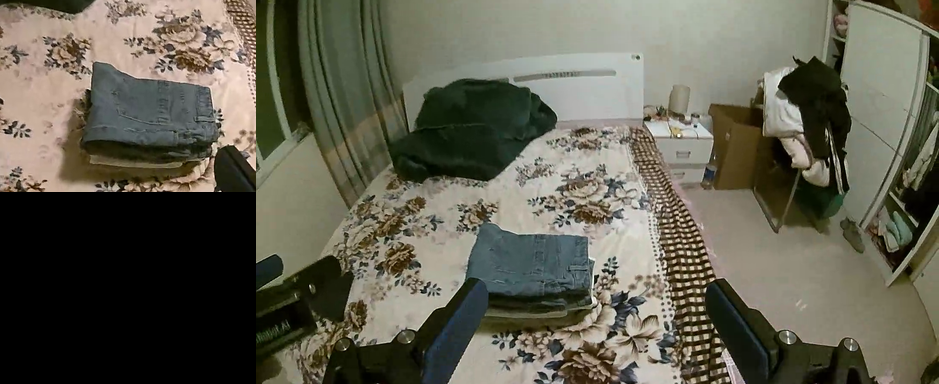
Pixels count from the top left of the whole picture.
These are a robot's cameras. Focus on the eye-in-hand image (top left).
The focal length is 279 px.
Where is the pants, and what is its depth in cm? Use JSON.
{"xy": [151, 113], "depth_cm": 61.0}
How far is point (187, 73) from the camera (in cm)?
92.1
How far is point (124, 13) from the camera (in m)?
1.191
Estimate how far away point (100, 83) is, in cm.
64.5
